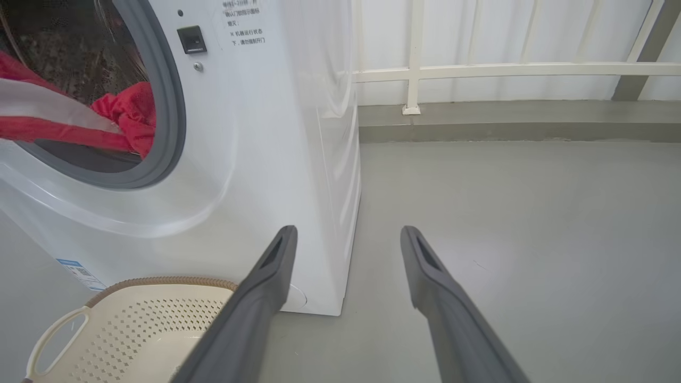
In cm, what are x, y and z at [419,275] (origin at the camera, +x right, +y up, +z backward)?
(2.7, -2.1, -8.6)

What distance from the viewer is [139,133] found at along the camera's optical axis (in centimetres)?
31.9

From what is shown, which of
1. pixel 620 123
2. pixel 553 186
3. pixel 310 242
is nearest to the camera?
pixel 310 242

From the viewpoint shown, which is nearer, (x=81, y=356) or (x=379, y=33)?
(x=81, y=356)

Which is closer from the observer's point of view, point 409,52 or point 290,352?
point 290,352

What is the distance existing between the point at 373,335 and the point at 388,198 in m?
0.42

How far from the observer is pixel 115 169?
1.207 feet

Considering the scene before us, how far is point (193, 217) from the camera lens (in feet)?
1.23

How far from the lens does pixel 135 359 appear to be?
1.529 feet

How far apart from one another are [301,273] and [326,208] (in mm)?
122

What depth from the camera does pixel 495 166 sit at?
2.830 feet

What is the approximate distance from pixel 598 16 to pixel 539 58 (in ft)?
0.73

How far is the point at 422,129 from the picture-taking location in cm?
103.3

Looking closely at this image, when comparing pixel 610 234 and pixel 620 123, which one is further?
pixel 620 123

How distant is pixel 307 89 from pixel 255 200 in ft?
0.47

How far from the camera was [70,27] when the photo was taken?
0.48 metres

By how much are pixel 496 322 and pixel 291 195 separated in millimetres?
436

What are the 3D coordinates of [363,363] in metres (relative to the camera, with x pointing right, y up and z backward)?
(0.042, -0.257, -0.436)

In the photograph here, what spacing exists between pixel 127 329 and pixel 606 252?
988 millimetres

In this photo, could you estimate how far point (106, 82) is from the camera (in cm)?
55.9

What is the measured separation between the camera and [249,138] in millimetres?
268

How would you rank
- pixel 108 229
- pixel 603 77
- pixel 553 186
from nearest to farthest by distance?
pixel 108 229 < pixel 553 186 < pixel 603 77

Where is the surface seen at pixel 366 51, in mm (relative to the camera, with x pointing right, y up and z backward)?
(114, 659, -1067)
